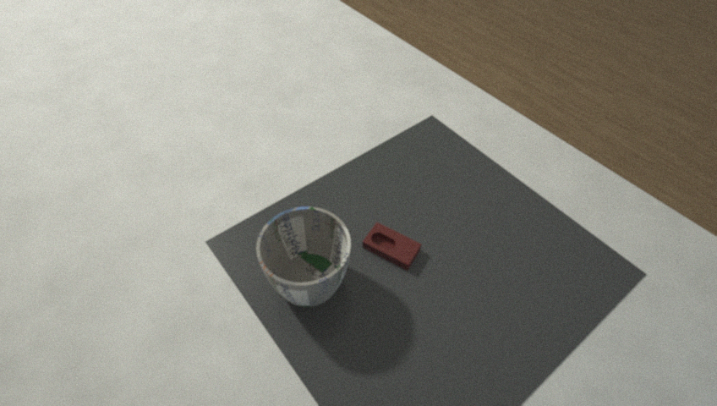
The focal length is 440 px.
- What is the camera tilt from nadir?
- 39 deg.
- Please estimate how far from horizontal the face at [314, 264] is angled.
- 0 deg.
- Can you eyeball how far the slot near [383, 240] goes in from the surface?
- 1 cm.
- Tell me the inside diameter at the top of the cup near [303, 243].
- 9 cm.
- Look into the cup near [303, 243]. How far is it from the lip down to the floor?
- 7 cm.
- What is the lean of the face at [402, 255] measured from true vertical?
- 90 deg.
